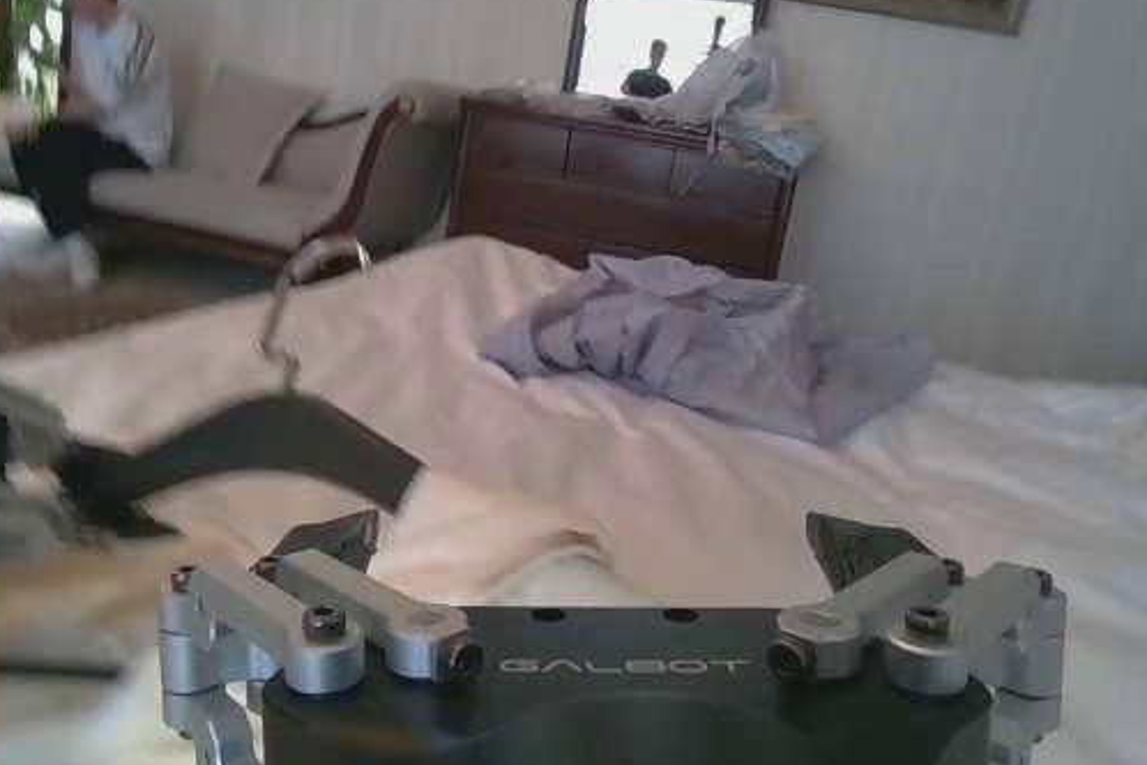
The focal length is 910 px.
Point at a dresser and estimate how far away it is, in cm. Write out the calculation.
Location: (551, 183)
Opposite edges: (460, 170), (787, 223)
Size in pixels = sqrt((787 - 460)^2 + (223 - 170)^2) = 331 px
True size ≈ 111.7 cm
Depth = focal length * true size / size in pixels = 910 * 111.7 / 331 = 307.1 cm
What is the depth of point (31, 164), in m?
3.200
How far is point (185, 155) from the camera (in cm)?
358.0
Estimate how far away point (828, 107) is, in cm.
322.8
